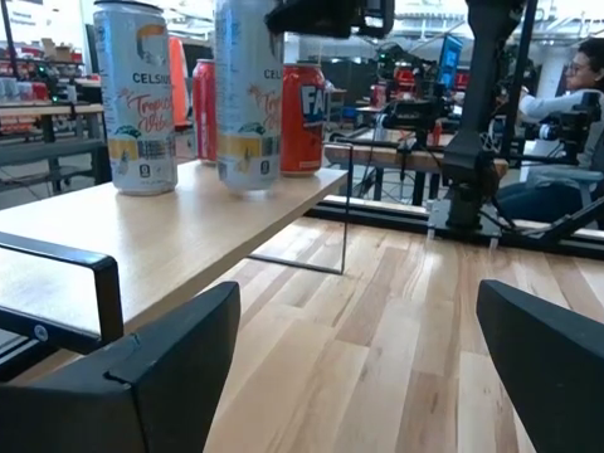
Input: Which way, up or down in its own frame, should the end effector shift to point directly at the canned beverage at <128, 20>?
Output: up
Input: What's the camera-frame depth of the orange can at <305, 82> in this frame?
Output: about 0.433 m
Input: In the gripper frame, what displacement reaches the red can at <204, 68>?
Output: 0.151 m left, 0.070 m up, 0.400 m forward
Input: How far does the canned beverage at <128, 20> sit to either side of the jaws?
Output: 0.160 m left
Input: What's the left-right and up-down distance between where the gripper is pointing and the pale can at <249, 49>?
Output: 0.072 m left, 0.080 m up
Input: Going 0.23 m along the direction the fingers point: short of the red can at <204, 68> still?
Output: yes
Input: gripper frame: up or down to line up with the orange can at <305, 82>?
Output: up
